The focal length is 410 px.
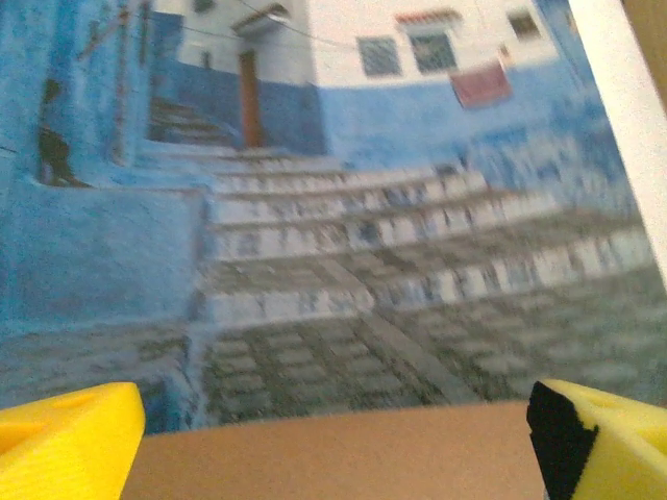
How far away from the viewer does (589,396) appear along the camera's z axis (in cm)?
8.0

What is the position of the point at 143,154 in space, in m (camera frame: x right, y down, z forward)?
(-0.072, -0.037, 0.158)

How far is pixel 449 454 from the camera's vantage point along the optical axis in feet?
0.555

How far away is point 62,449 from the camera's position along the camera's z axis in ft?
0.230

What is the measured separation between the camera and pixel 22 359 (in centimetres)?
13.6

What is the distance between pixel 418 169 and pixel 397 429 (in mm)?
113

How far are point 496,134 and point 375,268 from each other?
0.096m

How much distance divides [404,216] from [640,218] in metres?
0.140

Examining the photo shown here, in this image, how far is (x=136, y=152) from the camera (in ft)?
0.516

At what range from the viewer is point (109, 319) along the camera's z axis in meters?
0.144

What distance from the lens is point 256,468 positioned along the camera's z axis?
5.85 inches

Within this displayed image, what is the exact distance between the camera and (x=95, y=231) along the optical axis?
0.486 ft

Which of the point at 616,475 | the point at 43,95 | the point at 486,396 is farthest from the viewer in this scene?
the point at 486,396

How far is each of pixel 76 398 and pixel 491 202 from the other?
179 millimetres

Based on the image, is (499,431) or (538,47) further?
(538,47)

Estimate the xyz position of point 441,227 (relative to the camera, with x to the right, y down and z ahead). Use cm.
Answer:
(5.1, -1.1, 18.6)

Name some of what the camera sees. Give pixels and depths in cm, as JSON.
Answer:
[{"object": "board", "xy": [344, 458], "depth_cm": 15.8}]

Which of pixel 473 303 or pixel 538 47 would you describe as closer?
pixel 473 303
